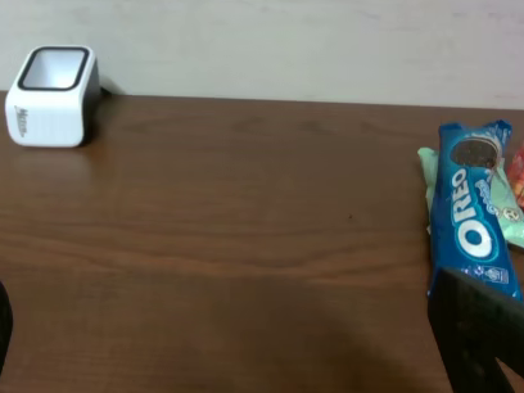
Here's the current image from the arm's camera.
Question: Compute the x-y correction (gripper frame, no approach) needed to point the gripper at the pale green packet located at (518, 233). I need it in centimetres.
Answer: Right: 25.0 cm and down: 12.3 cm

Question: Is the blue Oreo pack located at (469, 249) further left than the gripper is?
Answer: No

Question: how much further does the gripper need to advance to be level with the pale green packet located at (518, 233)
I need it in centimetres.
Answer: 21.2 cm

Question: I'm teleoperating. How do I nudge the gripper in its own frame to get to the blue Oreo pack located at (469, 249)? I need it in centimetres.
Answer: Right: 18.7 cm, down: 11.3 cm and forward: 17.7 cm

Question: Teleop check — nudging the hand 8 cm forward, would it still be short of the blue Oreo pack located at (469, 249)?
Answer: Yes

